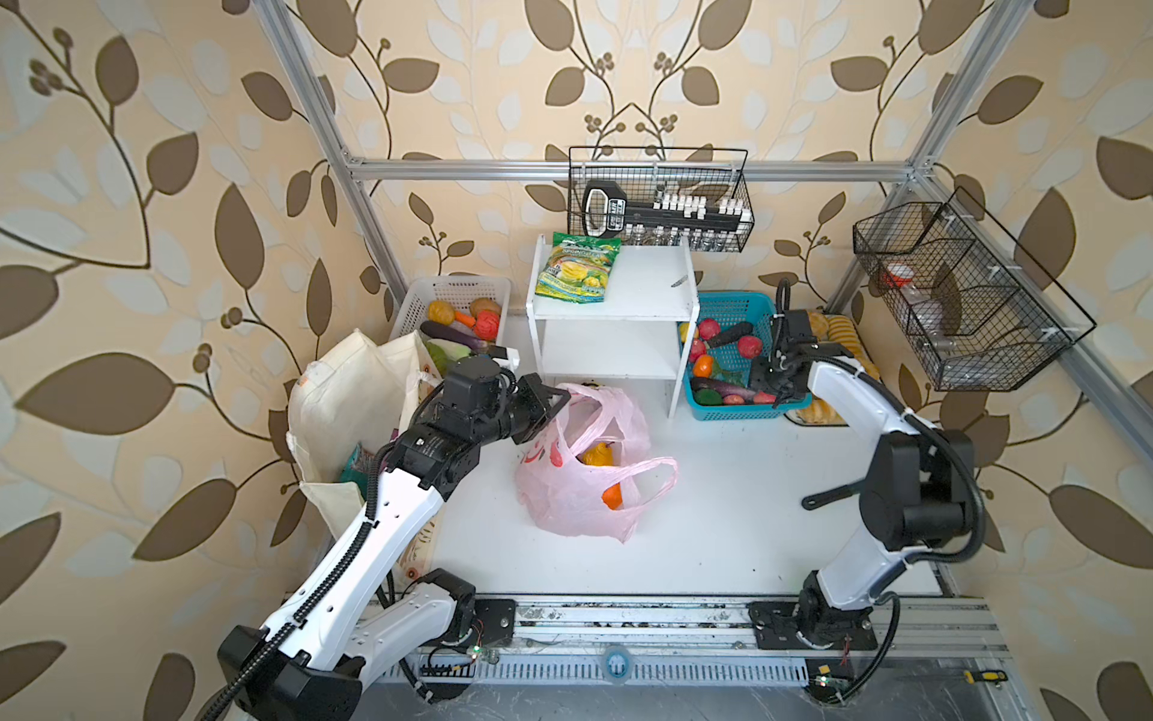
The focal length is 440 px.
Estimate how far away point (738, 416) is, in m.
0.978
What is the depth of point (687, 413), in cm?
100.6
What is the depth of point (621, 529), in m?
0.724
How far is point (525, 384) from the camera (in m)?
0.624
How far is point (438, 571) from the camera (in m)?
0.695
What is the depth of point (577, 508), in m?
0.694
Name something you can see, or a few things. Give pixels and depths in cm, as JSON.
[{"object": "yellow pear fruit", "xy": [602, 455], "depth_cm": 88.0}, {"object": "pink plastic grocery bag", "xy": [590, 471], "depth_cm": 65.7}, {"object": "red tomato", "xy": [487, 324], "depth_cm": 109.1}, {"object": "brown potato", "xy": [444, 313], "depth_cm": 114.0}, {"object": "small orange persimmon", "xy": [702, 366], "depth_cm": 104.5}, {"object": "purple eggplant", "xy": [433, 330], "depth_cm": 113.6}]
